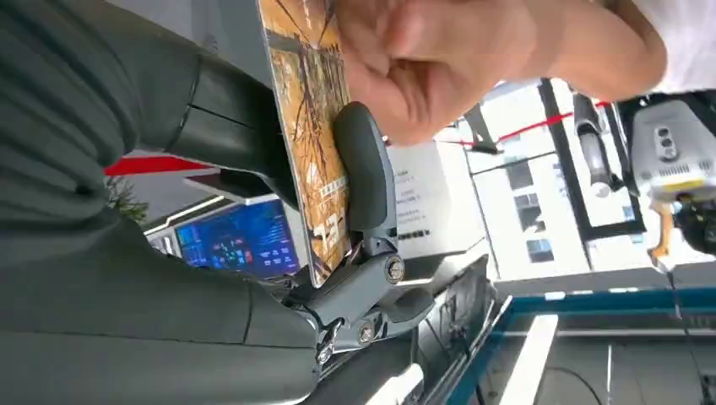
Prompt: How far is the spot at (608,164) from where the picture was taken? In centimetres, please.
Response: 155.0 cm.

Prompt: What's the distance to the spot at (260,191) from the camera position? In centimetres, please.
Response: 103.1 cm.

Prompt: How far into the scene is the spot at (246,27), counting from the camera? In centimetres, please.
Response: 118.7 cm.

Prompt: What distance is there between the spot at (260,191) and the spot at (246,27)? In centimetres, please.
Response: 57.4 cm.

